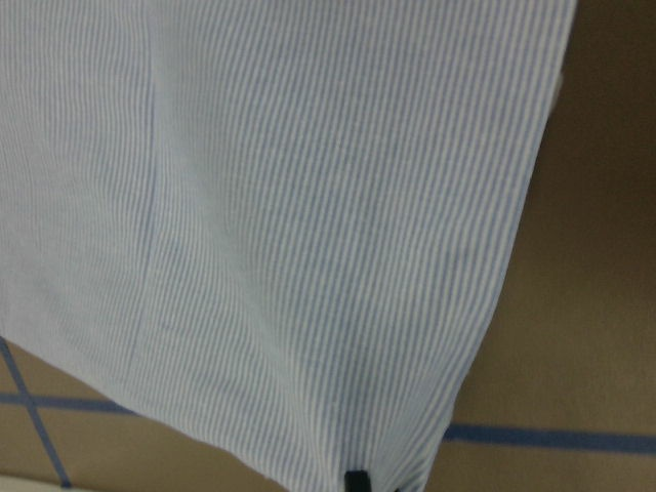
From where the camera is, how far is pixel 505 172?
0.176m

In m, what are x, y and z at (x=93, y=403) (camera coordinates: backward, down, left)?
(-0.296, 0.099, 0.147)

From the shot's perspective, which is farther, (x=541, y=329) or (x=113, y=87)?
(x=113, y=87)

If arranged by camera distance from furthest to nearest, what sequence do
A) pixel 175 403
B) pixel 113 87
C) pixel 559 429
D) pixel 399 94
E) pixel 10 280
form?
1. pixel 10 280
2. pixel 175 403
3. pixel 113 87
4. pixel 559 429
5. pixel 399 94

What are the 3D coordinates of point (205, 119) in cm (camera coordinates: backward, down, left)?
(-19.8, -5.2, 5.2)

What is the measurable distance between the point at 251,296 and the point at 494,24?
0.144 metres

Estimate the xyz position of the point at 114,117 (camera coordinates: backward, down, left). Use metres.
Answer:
(-0.227, -0.061, 0.103)

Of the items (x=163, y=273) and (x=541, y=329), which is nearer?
(x=541, y=329)

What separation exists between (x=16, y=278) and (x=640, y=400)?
32.0 centimetres

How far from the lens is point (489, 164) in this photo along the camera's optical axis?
17.7 centimetres

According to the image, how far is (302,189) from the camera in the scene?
19.1 centimetres

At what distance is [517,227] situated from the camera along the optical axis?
0.181m

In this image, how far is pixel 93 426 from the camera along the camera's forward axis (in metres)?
0.308

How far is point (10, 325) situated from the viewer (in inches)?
11.46

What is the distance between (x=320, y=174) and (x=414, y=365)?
0.086 meters

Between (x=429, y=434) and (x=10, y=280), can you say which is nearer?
(x=429, y=434)

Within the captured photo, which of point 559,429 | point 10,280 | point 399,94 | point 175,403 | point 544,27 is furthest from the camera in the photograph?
point 10,280

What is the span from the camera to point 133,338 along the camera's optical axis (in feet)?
0.823

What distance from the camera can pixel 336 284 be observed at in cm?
19.5

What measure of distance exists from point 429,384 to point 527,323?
4.6 centimetres

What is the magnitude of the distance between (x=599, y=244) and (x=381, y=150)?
3.38 inches

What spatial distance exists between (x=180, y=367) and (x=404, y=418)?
118 mm

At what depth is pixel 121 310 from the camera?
0.823 feet
